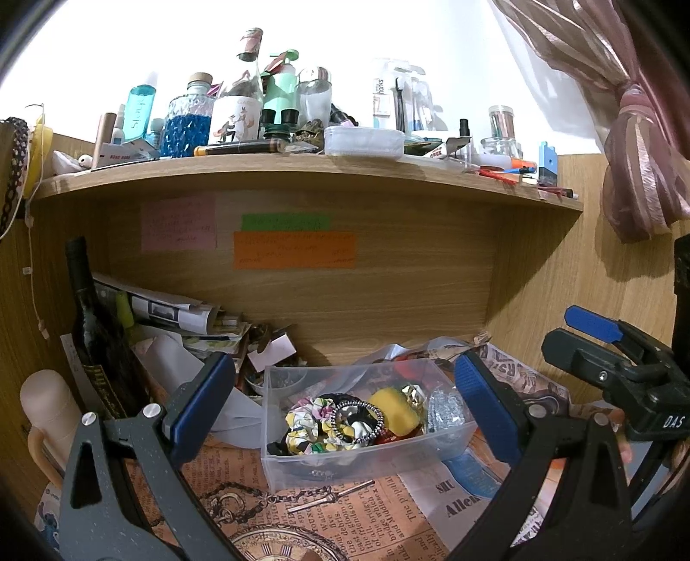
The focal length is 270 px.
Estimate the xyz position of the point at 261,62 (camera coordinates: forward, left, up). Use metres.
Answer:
(0.288, 0.126, 0.329)

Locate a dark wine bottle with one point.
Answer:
[92, 328]

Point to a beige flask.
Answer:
[49, 410]

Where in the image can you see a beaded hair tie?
(357, 421)

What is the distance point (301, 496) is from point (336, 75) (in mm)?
618

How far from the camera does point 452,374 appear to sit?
1.540 ft

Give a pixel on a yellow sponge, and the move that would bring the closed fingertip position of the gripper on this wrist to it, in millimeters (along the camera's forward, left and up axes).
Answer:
[394,408], offset (139, -56, -112)

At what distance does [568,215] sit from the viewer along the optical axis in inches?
12.20

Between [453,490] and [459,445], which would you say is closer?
[453,490]

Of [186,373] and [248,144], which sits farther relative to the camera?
[186,373]

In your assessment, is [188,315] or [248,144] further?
[188,315]

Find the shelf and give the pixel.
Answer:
(302,181)

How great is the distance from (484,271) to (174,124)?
0.588 metres

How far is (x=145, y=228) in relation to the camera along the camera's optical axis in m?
0.349

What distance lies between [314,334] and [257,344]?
0.116m

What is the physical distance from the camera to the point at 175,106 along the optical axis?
0.187 m

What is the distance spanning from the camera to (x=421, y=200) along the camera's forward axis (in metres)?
0.444

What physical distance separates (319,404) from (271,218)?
0.926ft

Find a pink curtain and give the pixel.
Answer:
(638, 143)

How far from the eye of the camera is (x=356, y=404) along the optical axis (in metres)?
0.287

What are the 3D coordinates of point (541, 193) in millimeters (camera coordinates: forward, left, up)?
(248, -244, 106)

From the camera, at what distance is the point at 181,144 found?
197 millimetres

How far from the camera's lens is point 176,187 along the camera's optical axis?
0.871 feet
